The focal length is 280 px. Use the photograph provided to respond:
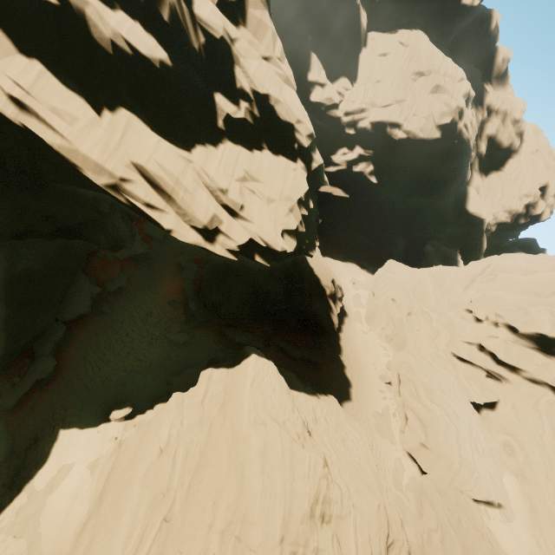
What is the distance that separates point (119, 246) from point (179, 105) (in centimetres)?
854

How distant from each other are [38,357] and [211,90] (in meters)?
18.1

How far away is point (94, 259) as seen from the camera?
23.9 metres

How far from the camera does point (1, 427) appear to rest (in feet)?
45.0

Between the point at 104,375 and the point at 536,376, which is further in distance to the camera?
the point at 536,376

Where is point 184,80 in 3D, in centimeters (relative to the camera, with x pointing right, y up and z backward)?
(-430, 911, -1281)

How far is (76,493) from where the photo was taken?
42.5ft

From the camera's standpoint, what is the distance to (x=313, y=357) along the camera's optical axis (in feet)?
101

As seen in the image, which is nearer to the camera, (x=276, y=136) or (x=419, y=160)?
(x=276, y=136)

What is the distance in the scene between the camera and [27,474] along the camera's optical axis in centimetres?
1327

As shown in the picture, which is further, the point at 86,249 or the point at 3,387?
the point at 86,249

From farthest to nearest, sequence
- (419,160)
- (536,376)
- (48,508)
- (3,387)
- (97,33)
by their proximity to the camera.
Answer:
(419,160) → (536,376) → (3,387) → (48,508) → (97,33)

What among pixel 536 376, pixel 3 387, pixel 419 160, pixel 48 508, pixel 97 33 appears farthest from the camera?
pixel 419 160

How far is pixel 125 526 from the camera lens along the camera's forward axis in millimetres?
11727

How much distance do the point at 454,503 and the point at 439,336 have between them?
18.0 m

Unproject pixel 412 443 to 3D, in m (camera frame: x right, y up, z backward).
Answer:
(13.11, -16.14, -26.97)

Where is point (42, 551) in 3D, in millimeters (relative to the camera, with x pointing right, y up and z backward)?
(-9748, -11369, -11531)

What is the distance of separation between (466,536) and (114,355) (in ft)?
103

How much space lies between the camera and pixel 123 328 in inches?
880

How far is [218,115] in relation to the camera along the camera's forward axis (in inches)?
570

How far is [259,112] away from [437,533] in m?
34.1

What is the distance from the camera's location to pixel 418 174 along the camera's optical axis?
61938 millimetres

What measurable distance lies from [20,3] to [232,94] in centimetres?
833
